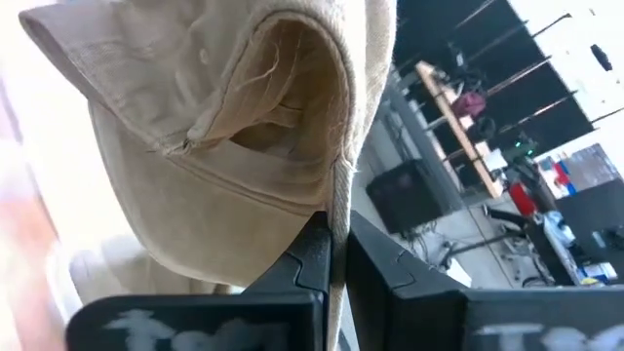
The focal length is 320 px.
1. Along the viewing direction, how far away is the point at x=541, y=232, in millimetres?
about 2531 mm
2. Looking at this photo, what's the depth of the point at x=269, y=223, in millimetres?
about 165 mm
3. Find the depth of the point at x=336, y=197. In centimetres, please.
about 9.3 cm
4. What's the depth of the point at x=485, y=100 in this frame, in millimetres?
about 2672 mm
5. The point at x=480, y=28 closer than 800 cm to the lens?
yes
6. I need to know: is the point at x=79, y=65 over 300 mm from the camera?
no
